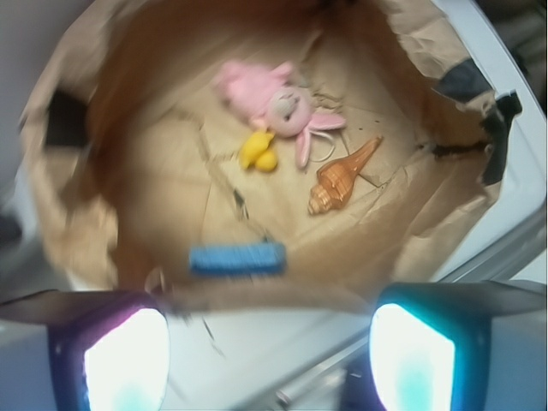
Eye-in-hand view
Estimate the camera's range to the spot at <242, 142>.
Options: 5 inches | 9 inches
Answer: 9 inches
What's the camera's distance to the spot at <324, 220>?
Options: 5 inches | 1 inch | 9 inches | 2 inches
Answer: 9 inches
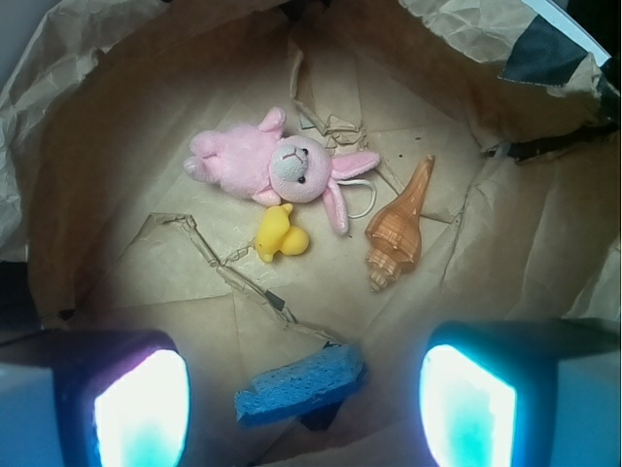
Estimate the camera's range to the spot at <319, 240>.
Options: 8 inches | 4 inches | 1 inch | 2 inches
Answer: 8 inches
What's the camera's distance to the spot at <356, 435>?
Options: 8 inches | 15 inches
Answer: 8 inches
